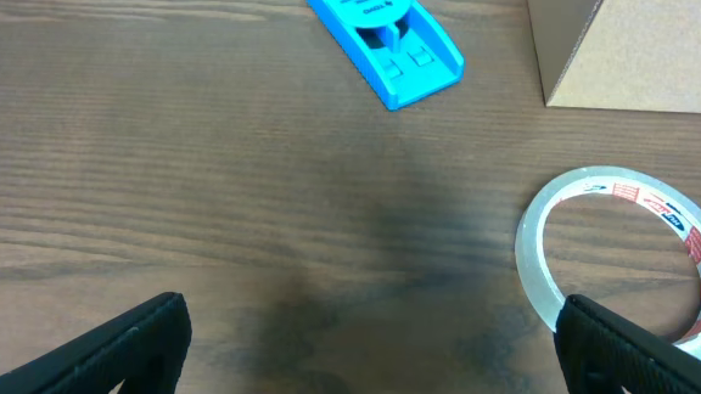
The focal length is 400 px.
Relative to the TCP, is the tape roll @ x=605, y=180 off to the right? Yep
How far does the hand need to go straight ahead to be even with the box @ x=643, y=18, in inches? Estimated 4.6 in.
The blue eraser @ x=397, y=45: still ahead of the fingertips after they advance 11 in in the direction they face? Nope
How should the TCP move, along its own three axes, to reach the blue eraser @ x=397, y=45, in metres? Go 0.018 m right, 0.037 m up and 0.183 m forward.
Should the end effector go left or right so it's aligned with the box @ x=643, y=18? Right.
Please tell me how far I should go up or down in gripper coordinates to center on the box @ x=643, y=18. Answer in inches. The gripper's vertical error to the box @ x=643, y=18, expressed in its own frame, is 2.3 in up.
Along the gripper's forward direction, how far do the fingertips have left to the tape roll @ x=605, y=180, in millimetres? Close to 105 mm.
